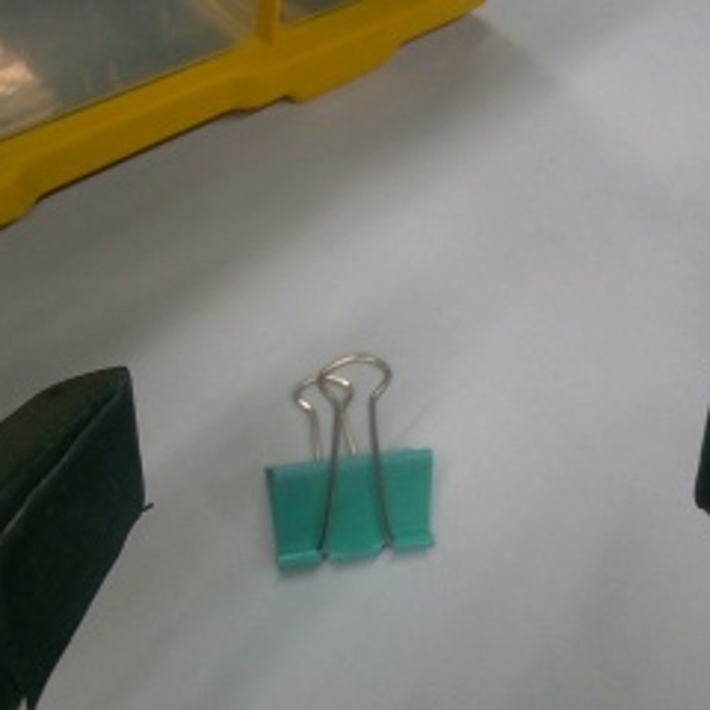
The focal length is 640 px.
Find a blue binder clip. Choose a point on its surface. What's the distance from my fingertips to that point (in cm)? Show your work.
Where the fingertips would meet: at (410, 397), depth ≈ 11.4 cm
Blue binder clip: at (347, 501), depth ≈ 16.4 cm
Ahead = object depth - fingertip depth = 16.4 - 11.4 = 5.0 cm
Right of the fingertips ≈ -1.2 cm
Down from the fingertips ≈ 3.0 cm
Straight-line distance = sqrt(ahead^2 + right^2 + down^2) = sqrt(5.0^2 + (-1.2)^2 + 3.0^2) = 6.0 cm
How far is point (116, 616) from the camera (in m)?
0.15
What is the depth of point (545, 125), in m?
0.28
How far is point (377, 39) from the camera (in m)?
0.26
